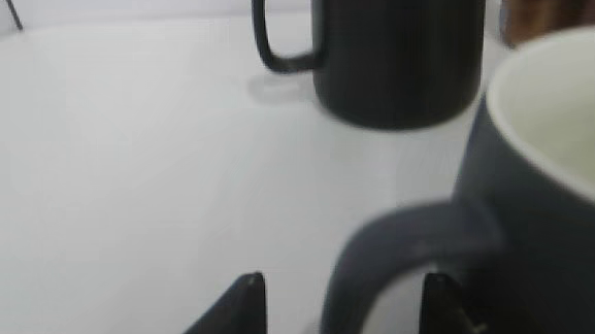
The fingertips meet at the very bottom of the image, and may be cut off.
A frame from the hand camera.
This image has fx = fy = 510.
Query: The gripper should point straight at the cup located at (577, 232). How far must it move in each in-plane direction (cm)?
Result: right by 3.8 and up by 3.7
